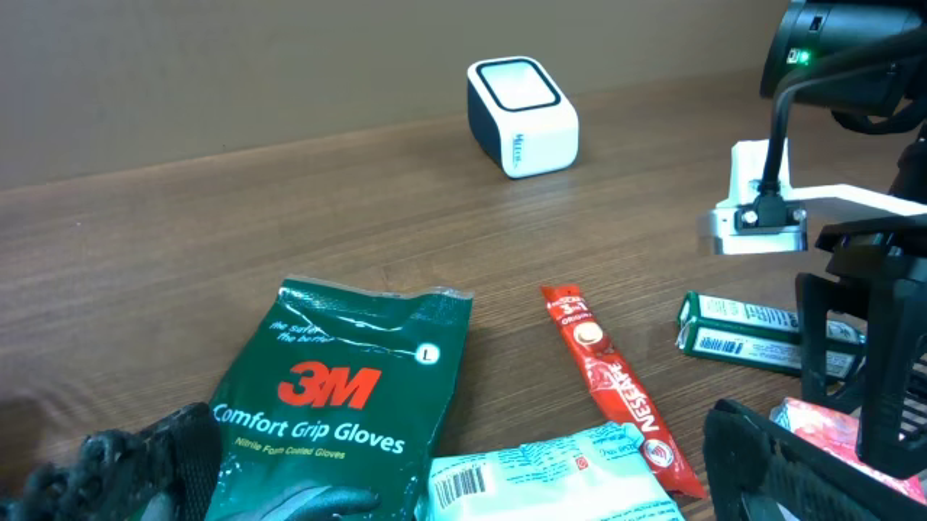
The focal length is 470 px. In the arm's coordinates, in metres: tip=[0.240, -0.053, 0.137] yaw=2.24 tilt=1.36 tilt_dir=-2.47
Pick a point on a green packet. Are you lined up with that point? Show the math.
Green packet: pixel (329, 403)
Where the gripper would land if lowered vertically: below the picture
Error right in the picture ≈ -0.076 m
Error up in the picture ≈ 0.099 m
Picture right, in the arm's axes = (cos(yaw), sin(yaw)) = (cos(2.24), sin(2.24)) = (-0.620, 0.784)
Picture up, in the arm's axes = (-sin(yaw), cos(yaw)) = (-0.784, -0.620)
Move = error right * picture right + error up * picture up = -0.076 * (-0.620, 0.784) + 0.099 * (-0.784, -0.620) = (-0.030, -0.121) m
Goal = tip + move = (0.240, -0.053) + (-0.030, -0.121) = (0.210, -0.174) m
Length of the move = sqrt((-0.030)^2 + (-0.121)^2) = 0.125 m
Lined up (within 0.02 m)? 0.125 >= 0.02, so no
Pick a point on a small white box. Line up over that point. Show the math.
Small white box: pixel (523, 117)
Where the gripper would land if lowered vertically: below the picture
Error right in the picture ≈ 0.054 m
Error up in the picture ≈ 0.396 m
Picture right, in the arm's axes = (cos(yaw), sin(yaw)) = (cos(2.24), sin(2.24)) = (-0.620, 0.784)
Picture up, in the arm's axes = (-sin(yaw), cos(yaw)) = (-0.784, -0.620)
Move = error right * picture right + error up * picture up = 0.054 * (-0.620, 0.784) + 0.396 * (-0.784, -0.620) = (-0.344, -0.203) m
Goal = tip + move = (0.240, -0.053) + (-0.344, -0.203) = (-0.104, -0.256) m
Length of the move = sqrt((-0.344)^2 + (-0.203)^2) = 0.399 m
Lined up before moving (within 0.02 m)? 0.399 >= 0.02, so no
